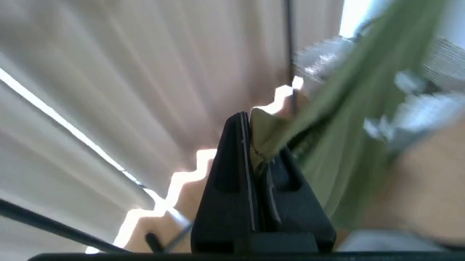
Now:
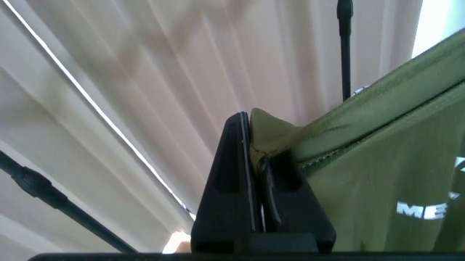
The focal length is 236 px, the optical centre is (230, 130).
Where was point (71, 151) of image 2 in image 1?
out of view
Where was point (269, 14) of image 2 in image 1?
out of view
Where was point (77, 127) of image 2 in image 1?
out of view
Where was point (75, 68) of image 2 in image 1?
out of view
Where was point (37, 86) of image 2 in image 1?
out of view
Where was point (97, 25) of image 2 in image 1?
out of view
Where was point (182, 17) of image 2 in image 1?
out of view
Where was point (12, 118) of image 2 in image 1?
out of view
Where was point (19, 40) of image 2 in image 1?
out of view
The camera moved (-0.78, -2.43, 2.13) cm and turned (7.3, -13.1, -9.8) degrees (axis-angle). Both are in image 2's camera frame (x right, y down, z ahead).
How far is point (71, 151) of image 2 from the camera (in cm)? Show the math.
In image 1: out of view, so can't triangulate
Depth ≈ 59.8 cm
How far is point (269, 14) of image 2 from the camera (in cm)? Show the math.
In image 1: out of view, so can't triangulate
Depth ≈ 64.8 cm
